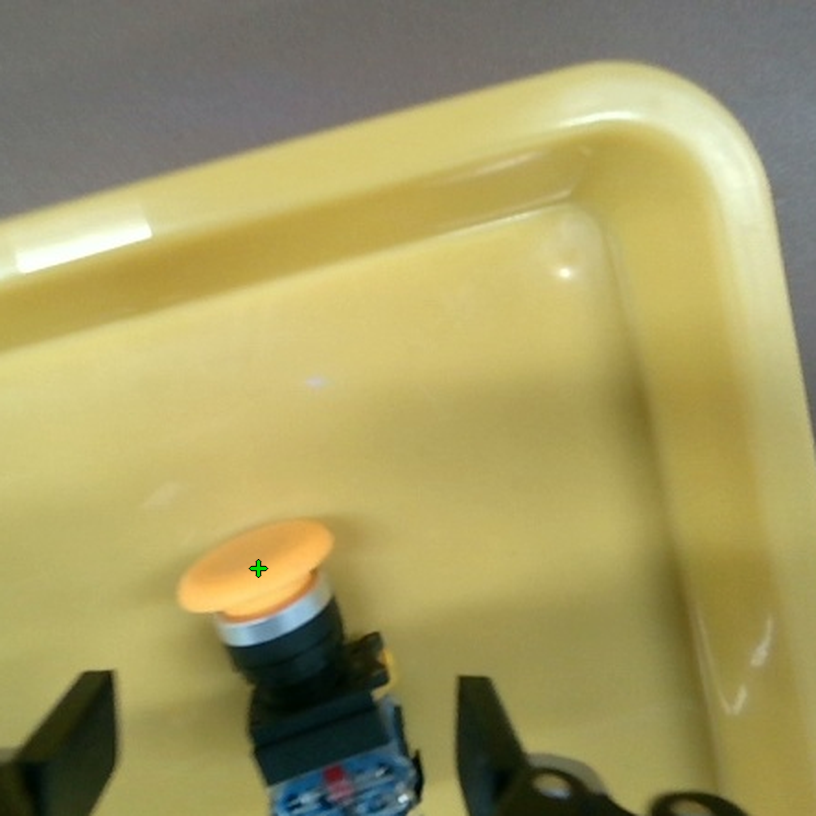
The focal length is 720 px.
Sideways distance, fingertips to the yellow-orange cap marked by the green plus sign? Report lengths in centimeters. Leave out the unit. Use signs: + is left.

0.8

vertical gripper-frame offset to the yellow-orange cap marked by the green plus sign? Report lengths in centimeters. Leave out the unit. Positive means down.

-3.0

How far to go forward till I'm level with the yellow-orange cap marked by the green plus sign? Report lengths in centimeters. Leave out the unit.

0.8

